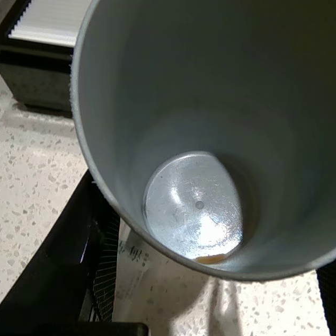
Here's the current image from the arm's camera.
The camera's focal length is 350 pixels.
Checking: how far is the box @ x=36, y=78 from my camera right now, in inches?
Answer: 10 inches
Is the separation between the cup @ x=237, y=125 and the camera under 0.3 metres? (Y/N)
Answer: Y
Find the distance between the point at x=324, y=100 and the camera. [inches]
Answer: 4 inches
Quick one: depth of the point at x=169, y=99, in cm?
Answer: 13 centimetres
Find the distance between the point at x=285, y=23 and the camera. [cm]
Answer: 9 centimetres
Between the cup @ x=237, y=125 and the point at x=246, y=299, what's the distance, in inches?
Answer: 5 inches
